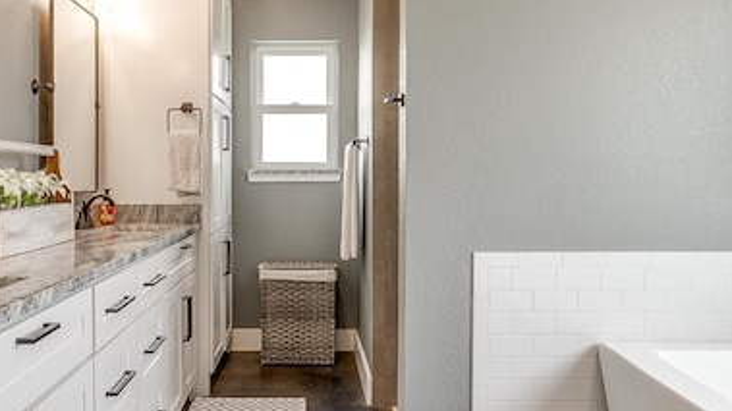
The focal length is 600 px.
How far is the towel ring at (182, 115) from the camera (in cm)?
307.0
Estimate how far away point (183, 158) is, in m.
3.018
